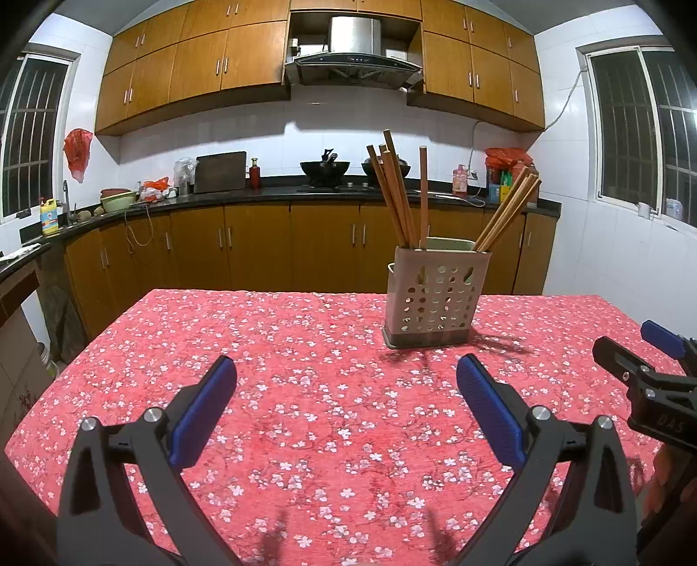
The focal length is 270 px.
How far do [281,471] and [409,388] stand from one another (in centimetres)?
17.3

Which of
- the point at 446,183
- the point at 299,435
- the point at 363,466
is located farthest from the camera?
the point at 446,183

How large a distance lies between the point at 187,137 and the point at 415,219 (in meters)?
1.870

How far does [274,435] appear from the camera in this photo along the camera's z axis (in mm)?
222

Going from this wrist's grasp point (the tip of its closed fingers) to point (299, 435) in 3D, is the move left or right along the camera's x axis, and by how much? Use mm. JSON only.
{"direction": "left", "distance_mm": 45}

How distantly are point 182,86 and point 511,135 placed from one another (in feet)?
8.867

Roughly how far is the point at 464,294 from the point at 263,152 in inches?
75.19

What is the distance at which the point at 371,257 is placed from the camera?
1.557 meters

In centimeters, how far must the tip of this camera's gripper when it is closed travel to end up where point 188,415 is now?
8.2

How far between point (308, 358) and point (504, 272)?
5.890 feet

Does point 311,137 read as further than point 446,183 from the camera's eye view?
No

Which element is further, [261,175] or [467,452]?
[261,175]

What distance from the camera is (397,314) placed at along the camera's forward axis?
348 millimetres

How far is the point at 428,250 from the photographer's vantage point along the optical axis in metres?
0.310

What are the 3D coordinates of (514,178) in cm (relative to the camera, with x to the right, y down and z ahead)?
(129.9, -81.9, 167.0)

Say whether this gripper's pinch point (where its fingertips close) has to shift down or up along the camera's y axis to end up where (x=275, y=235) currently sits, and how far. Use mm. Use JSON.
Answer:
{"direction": "up", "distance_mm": 307}

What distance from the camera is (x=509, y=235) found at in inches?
62.12

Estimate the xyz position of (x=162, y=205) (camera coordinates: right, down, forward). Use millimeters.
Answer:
(-1159, -494, 1334)

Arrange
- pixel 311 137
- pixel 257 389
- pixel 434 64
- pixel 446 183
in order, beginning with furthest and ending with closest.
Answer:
pixel 446 183 → pixel 311 137 → pixel 434 64 → pixel 257 389

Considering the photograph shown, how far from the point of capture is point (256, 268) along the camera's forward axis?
59.50 inches

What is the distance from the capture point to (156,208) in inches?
51.14

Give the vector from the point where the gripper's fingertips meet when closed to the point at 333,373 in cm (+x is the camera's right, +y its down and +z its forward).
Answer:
(-1.8, 7.5, 18.4)

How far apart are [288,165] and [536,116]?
2068 mm

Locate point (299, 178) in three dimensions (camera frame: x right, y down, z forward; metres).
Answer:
(-0.360, -0.786, 1.859)

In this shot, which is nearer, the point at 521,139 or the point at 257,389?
the point at 257,389

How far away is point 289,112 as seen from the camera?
1.674 m

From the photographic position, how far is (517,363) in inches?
12.66
